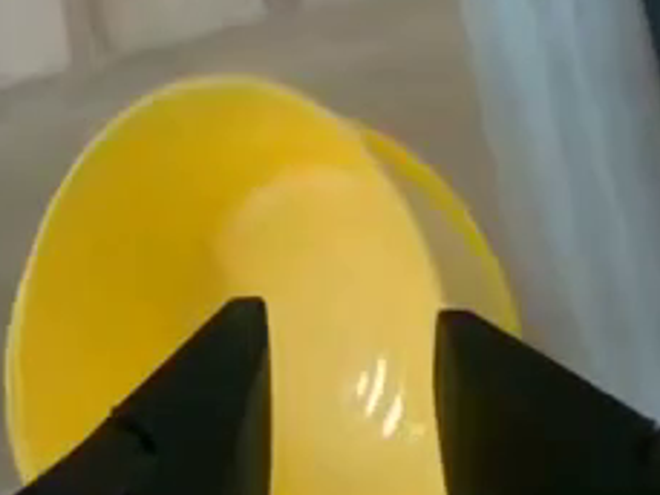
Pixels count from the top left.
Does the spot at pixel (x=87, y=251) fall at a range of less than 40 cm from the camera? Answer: Yes.
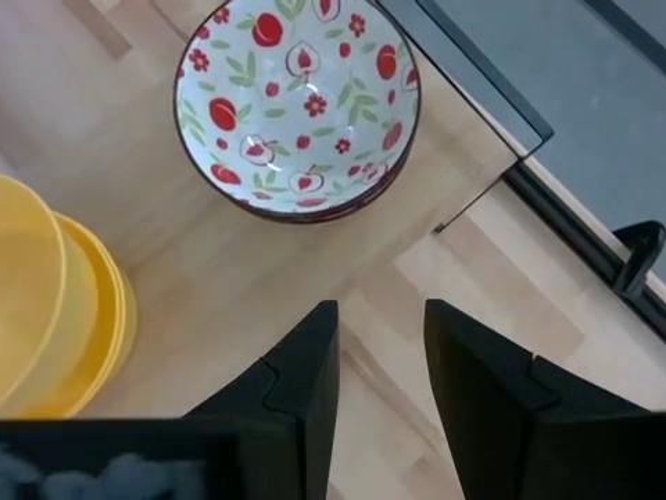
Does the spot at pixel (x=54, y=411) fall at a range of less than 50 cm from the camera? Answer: Yes.
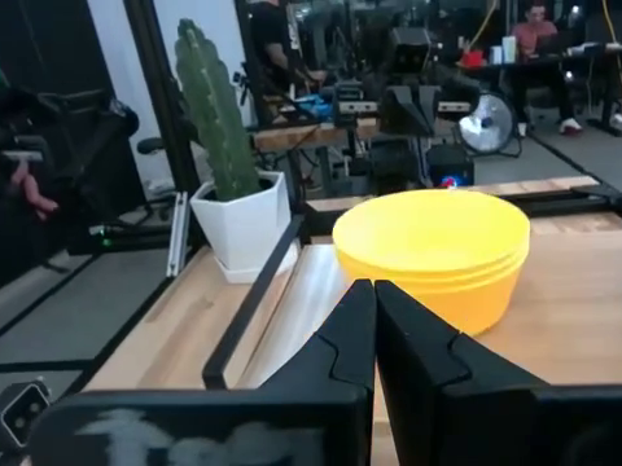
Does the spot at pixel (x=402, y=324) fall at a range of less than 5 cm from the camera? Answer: No.
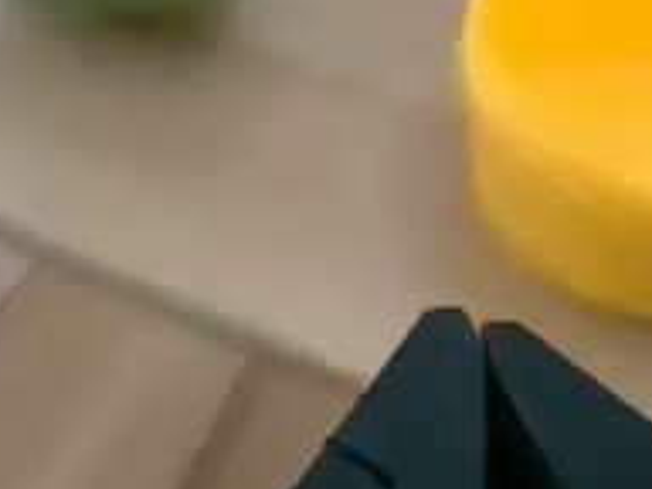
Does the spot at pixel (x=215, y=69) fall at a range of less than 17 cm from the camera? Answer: No.
